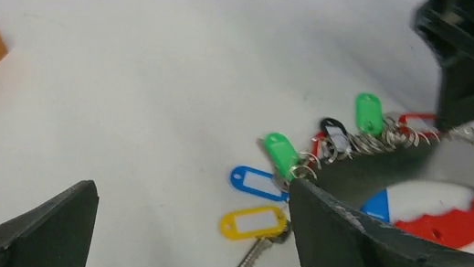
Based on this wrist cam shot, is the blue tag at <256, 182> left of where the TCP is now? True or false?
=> False
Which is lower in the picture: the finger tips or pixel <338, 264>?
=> Pixel <338, 264>
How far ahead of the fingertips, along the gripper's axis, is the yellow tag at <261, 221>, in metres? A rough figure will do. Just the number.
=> 0.04
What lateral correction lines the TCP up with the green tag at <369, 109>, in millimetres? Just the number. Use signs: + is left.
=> -157
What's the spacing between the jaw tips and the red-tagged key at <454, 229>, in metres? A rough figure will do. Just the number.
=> 0.22
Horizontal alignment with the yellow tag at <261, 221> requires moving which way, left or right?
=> right
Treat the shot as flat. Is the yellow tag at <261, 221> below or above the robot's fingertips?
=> Below
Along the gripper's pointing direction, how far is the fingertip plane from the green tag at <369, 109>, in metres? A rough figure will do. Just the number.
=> 0.14
